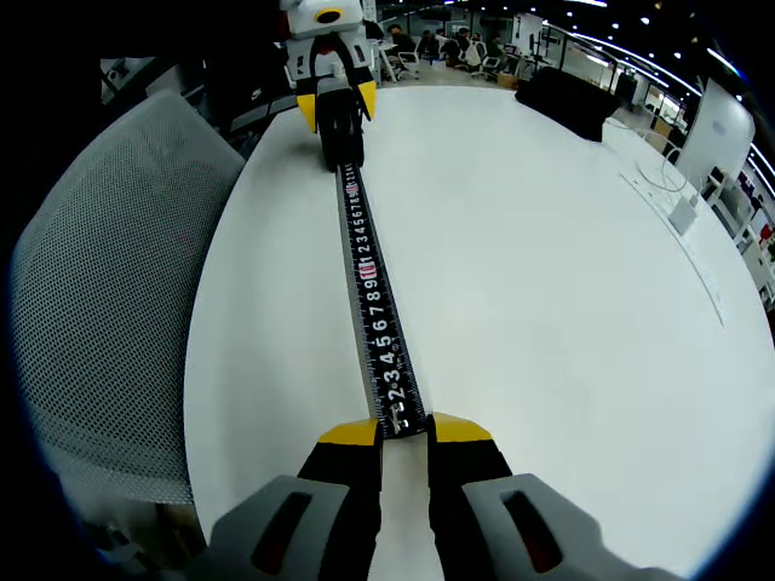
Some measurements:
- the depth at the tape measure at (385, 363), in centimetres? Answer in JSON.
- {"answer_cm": 13.5}
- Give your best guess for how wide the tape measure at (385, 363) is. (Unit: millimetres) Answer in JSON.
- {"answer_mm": 25}
